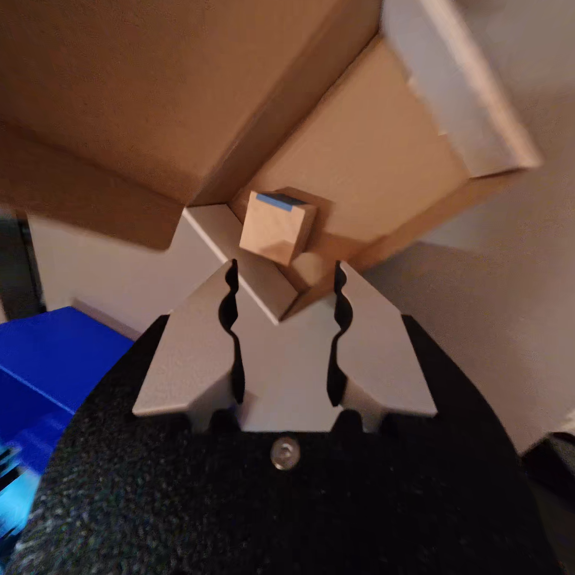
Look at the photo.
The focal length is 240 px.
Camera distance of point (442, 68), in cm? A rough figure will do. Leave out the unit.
11

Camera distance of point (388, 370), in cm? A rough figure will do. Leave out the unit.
7

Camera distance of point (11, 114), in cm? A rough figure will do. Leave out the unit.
9

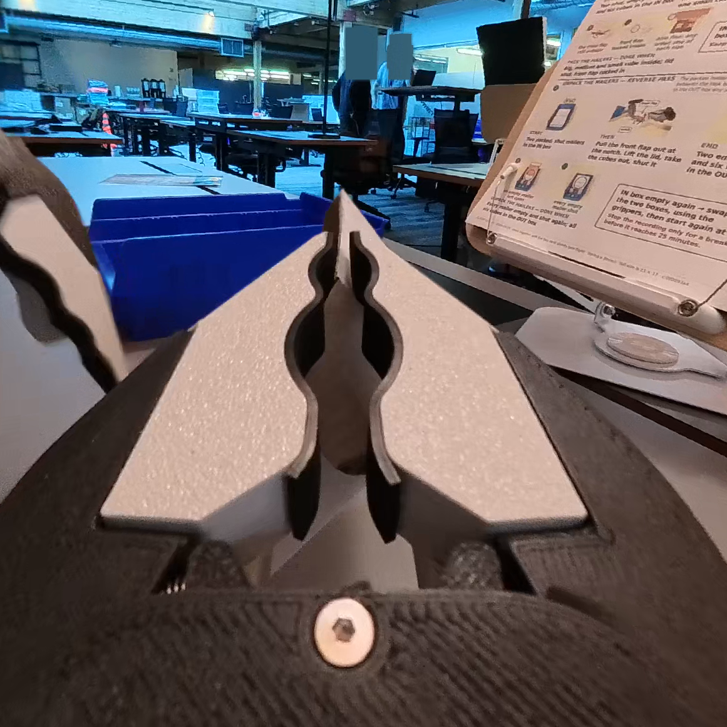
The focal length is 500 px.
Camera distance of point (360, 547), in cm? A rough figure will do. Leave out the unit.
28

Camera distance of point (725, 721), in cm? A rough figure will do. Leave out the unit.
5

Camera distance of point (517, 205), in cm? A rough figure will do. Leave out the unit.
49

